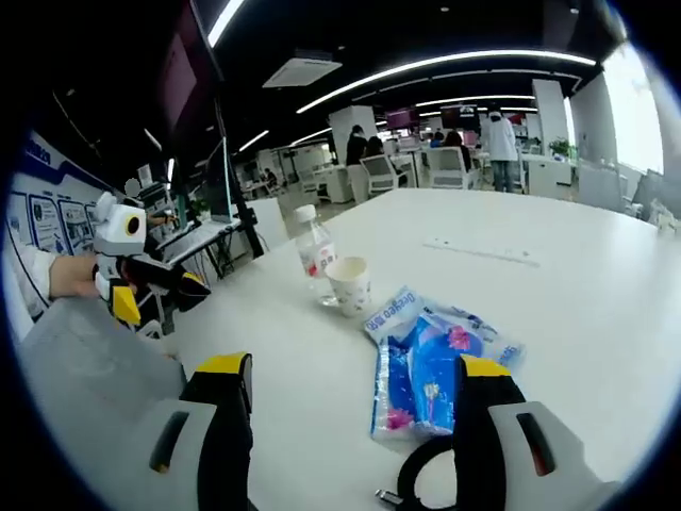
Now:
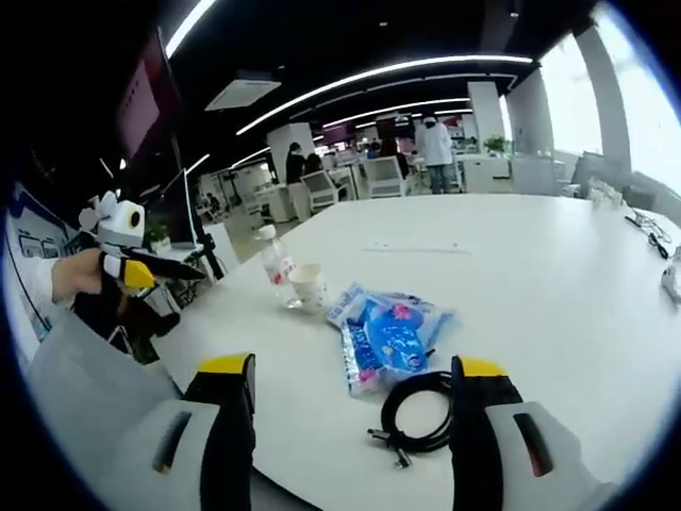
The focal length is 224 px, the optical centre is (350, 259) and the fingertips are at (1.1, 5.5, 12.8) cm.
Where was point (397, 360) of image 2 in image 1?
[439, 410]
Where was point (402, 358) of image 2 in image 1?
[447, 408]
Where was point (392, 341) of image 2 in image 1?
[438, 378]
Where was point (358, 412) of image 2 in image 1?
[376, 460]
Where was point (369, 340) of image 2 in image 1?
[411, 372]
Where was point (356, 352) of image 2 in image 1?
[392, 383]
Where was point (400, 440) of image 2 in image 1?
[414, 506]
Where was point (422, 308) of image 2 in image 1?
[484, 335]
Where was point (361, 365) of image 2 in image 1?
[393, 402]
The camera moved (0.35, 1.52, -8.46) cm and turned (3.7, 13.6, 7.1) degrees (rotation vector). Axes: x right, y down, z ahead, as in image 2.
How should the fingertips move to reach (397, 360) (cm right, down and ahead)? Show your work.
Match in image 1: (439, 410)
Lens distortion: too large to triangulate
Estimated depth: about 26.3 cm
Right of the camera: about 5.9 cm
Down from the camera: about 13.1 cm
From the fingertips = (right, down, depth) - fingertips = (5.9, 13.1, 26.3) - (1.1, 5.5, 12.8) = (4.8, 7.6, 13.5) cm
Between the fingers? no
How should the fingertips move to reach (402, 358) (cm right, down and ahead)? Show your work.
Match in image 1: (447, 408)
Lens distortion: too large to triangulate
Estimated depth: about 26.7 cm
Right of the camera: about 6.8 cm
Down from the camera: about 12.9 cm
From the fingertips = (right, down, depth) - fingertips = (6.8, 12.9, 26.7) - (1.1, 5.5, 12.8) = (5.7, 7.4, 13.9) cm
Between the fingers? no
